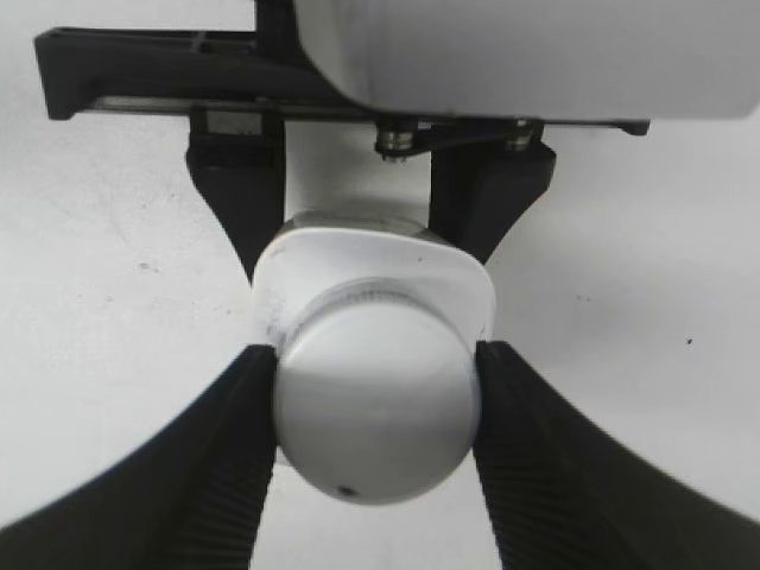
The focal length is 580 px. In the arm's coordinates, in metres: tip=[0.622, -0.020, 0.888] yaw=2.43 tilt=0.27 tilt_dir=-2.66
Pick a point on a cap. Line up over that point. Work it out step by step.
Cap: pixel (373, 410)
Going straight down, the gripper lands at: (376, 385)
Offset right in the picture ≈ -0.003 m
Offset up in the picture ≈ 0.004 m
Picture right, in the arm's axes = (cos(yaw), sin(yaw)) = (cos(2.43), sin(2.43)) = (-0.757, 0.653)
Picture up, in the arm's axes = (-sin(yaw), cos(yaw)) = (-0.653, -0.757)
Move = offset right × picture right + offset up × picture up = -0.003 × (-0.757, 0.653) + 0.004 × (-0.653, -0.757) = (0.000, -0.005) m
Goal = tip + move = (0.622, -0.020) + (0.000, -0.005) = (0.622, -0.025) m
Distance to move = √(0.000² + (-0.005)²) = 0.005 m
Lined up before moving (within 0.02 m)? 0.005 < 0.02, so yes
